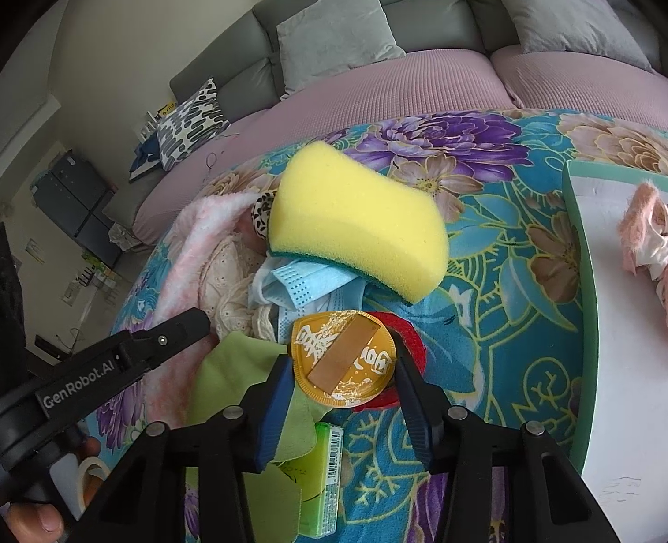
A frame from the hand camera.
Input: Point 264,88 is how far from the camera? Tell me briefly.
Output: Point 264,88 sits about 91.3 cm away.
Input: Distance of the round gold disc at 344,357 from the lens? Tell me briefly.
Output: 11.2 cm.
Input: How far from the camera would you say the green cloth at 244,376 is? Tell me briefly.
Output: It's roughly 12.3 cm from the lens.
Input: Who's farther from the camera here, point 205,181 or point 551,381? Tell me briefly.
Output: Point 205,181 is further.
Input: So how far is the sponge at 359,225 from the green barcoded packet at 330,472? Tell me briefly.
Output: roughly 12.1 cm
